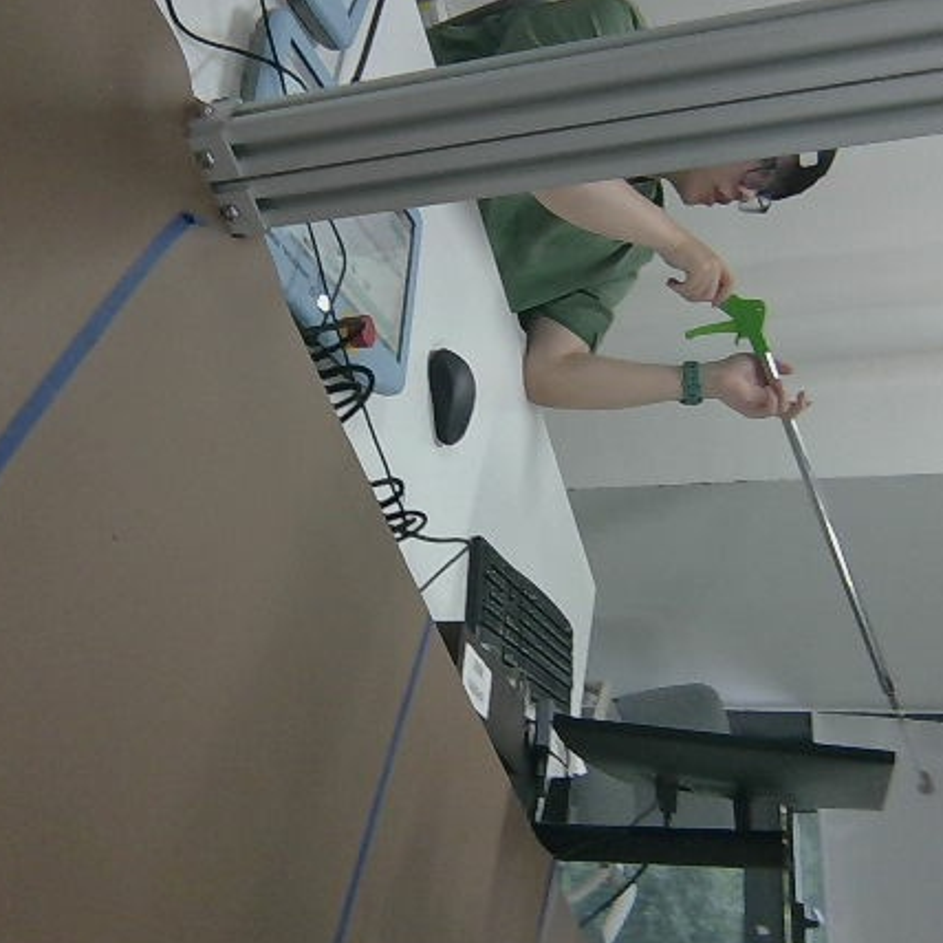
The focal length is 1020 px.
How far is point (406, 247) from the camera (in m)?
0.97
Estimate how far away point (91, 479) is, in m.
0.45
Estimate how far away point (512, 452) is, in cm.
122.9
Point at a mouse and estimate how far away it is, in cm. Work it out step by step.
Position in the image: (448, 371)
Opposite edges: (451, 353), (451, 443)
Size in the image = 443 - 353 = 90 px
Physical size ~ 9.3 cm
Depth = focal length * physical size / size in the image = 1020 * 9.3 / 90 = 105.4 cm
